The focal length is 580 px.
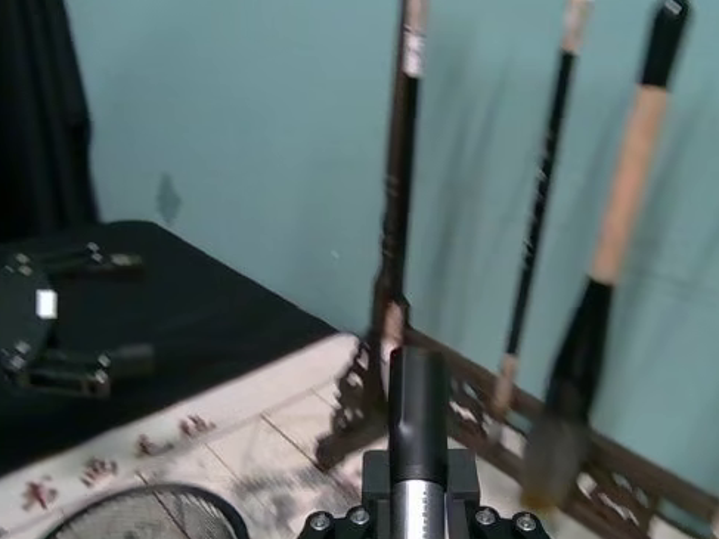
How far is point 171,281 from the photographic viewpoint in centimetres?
68.0

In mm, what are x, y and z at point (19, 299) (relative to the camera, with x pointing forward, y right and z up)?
(342, -194, -17)

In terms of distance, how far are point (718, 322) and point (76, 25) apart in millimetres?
901

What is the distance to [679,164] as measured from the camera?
328 millimetres

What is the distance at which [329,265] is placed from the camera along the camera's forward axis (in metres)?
0.593

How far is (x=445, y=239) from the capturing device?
0.474 metres

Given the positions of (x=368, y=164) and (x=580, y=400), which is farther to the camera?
(x=368, y=164)

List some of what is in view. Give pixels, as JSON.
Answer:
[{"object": "water-based marker", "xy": [420, 433]}]

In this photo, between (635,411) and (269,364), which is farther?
(269,364)

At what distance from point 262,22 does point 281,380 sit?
341 mm

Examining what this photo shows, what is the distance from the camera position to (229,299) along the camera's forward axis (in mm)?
644

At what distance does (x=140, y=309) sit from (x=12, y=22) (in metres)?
0.497

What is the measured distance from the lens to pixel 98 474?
400mm

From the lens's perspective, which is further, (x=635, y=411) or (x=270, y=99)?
(x=270, y=99)

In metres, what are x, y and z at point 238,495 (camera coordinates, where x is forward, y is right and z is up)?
(0.386, -0.080, -0.150)

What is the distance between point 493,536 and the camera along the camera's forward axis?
13.7 cm

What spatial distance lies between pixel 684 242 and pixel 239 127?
1.530ft

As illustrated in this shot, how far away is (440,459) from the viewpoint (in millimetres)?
157
